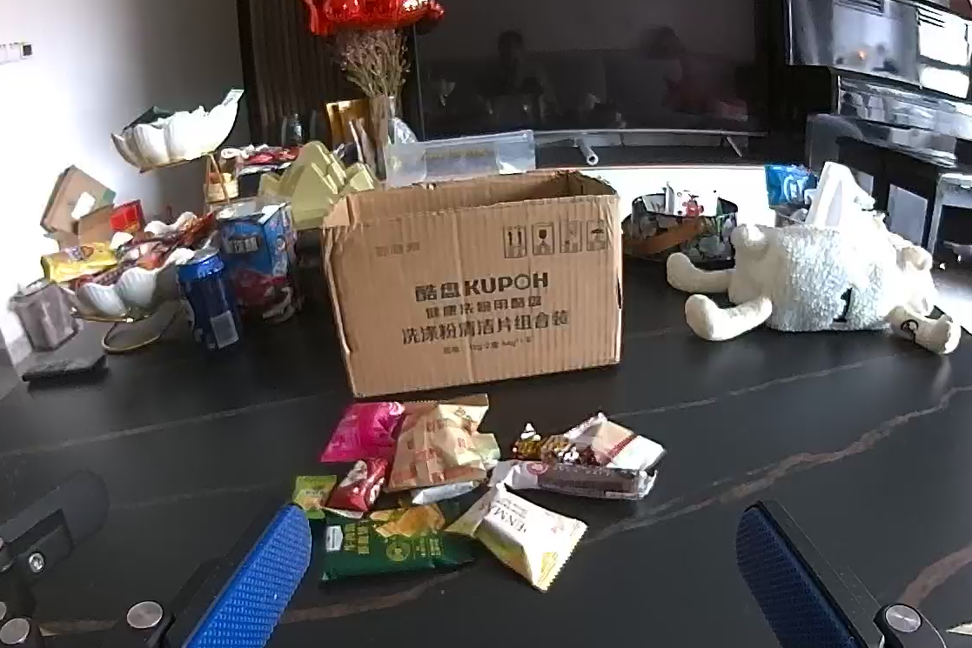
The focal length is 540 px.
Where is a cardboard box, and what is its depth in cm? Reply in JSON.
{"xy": [477, 281], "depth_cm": 41.0}
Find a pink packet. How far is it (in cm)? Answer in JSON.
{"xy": [365, 434], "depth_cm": 36.5}
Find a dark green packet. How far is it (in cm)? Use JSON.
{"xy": [356, 551], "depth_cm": 28.5}
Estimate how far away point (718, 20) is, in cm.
153.9
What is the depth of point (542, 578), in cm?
27.5
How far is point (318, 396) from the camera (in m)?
0.454
